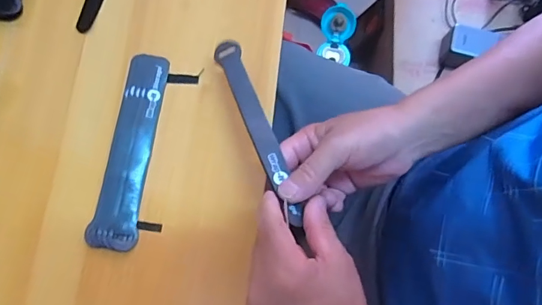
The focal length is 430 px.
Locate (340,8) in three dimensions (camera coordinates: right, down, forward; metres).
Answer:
(0.122, -0.253, 0.753)

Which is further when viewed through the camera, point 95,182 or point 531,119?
point 95,182

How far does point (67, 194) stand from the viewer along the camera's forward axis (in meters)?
0.42

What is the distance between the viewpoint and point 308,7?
98.9 cm

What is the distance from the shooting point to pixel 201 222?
43.4 centimetres

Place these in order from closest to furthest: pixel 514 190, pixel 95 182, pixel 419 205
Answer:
pixel 514 190 < pixel 419 205 < pixel 95 182

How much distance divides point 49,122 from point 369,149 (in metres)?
0.33

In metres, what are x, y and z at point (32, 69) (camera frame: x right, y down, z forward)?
(-0.258, -0.090, 0.462)

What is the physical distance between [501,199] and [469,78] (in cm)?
10.7

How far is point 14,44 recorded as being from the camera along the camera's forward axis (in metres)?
0.47

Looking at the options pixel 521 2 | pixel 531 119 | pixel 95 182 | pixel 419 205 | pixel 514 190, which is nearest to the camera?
pixel 514 190

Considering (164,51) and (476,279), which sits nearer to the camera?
(476,279)

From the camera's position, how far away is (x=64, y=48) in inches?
18.37

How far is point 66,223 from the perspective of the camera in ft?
1.36

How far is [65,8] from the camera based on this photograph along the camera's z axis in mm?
483

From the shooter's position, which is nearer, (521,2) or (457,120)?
(457,120)

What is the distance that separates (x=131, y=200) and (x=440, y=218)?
287mm

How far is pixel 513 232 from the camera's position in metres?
0.29

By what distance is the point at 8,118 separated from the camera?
1.468ft

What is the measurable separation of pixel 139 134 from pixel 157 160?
32 mm

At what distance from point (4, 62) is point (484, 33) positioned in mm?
679

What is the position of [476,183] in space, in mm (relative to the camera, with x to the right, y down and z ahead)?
(160, 24, 335)

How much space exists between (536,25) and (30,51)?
50.1cm
